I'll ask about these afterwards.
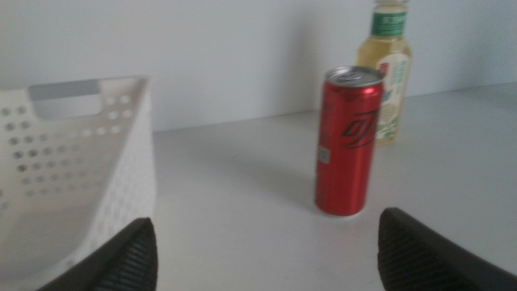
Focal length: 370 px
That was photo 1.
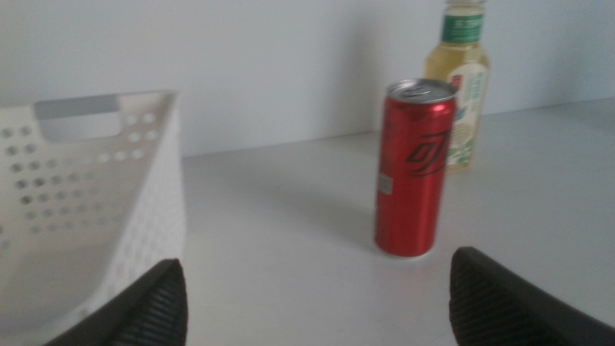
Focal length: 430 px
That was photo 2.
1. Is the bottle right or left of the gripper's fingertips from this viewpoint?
right
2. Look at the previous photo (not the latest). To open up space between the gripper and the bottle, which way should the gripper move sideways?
left
